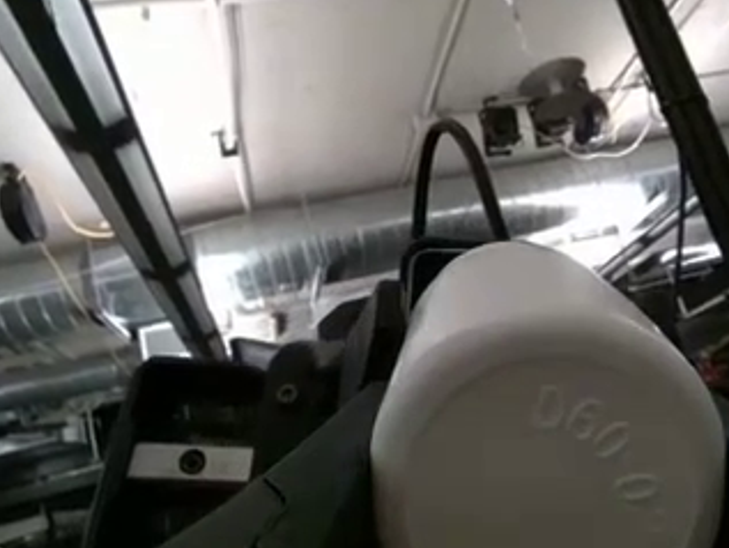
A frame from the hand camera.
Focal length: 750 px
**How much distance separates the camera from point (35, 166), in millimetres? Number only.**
3671

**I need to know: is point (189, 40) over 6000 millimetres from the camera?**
No.

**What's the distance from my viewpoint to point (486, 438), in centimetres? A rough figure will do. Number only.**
8

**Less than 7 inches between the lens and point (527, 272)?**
Yes.

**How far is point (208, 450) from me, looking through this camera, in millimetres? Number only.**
205

